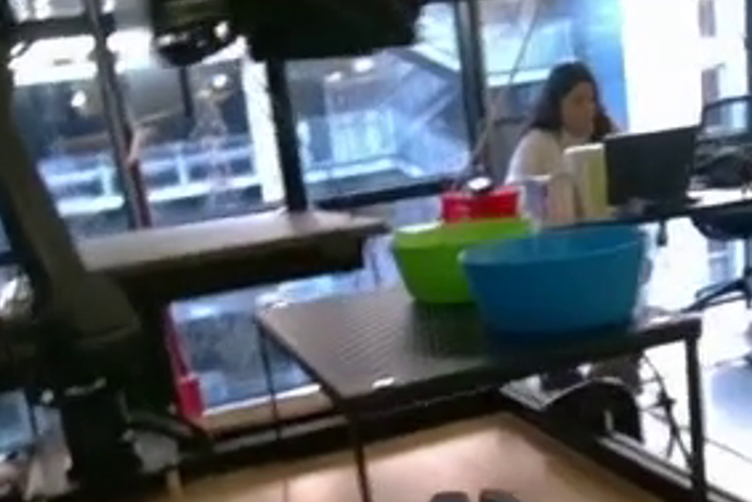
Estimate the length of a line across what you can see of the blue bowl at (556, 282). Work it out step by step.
Physical size ≈ 9.9 cm
Opposite edges: (475, 293), (644, 272)
Size in the image = √((644 - 475)² + (293 - 272)²) = 170 px
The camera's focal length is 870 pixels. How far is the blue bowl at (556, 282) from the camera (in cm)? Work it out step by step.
Depth = focal length × physical size / size in the image = 870 × 9.9 / 170 = 50.7 cm
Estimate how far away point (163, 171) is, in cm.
331.6
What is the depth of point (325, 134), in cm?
354.4
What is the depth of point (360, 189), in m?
3.61
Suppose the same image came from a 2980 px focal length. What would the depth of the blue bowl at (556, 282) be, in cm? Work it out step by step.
Depth = focal length × physical size / size in the image = 2980 × 9.9 / 170 = 173.5 cm
